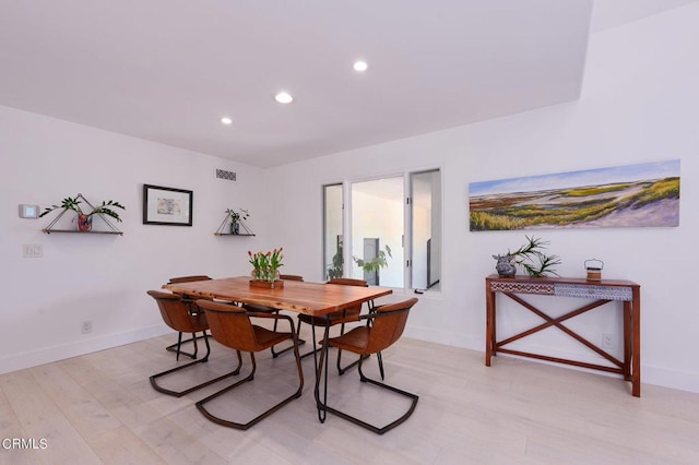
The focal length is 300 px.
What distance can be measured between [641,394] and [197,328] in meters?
3.73

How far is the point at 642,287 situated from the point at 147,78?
4.49 m

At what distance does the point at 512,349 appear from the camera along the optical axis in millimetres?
3160

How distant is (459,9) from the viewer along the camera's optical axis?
1738mm

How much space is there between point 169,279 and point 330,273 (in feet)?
7.13

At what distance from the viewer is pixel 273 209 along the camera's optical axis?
538cm

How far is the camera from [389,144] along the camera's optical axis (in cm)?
406

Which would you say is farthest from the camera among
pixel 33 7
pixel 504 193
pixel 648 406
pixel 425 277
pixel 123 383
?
pixel 425 277

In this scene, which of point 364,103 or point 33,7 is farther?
point 364,103

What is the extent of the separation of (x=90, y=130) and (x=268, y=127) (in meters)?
2.02

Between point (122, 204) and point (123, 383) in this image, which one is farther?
point (122, 204)

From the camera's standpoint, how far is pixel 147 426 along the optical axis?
80.1 inches

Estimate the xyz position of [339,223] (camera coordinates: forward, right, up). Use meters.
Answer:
(4.70, -0.16, 0.14)

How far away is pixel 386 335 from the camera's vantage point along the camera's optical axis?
2137 millimetres

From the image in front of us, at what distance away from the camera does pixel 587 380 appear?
8.70 feet

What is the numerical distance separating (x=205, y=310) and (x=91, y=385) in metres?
1.42

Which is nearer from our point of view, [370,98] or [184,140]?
[370,98]

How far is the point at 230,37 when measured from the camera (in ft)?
6.42

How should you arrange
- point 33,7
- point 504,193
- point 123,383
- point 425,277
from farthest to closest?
1. point 425,277
2. point 504,193
3. point 123,383
4. point 33,7

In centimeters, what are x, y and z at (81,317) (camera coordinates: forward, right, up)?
(335, -296, -93)

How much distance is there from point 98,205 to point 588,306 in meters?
5.21

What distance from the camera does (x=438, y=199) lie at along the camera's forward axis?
373cm

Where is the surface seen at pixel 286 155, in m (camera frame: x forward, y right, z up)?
(4.65, -0.96, 1.18)
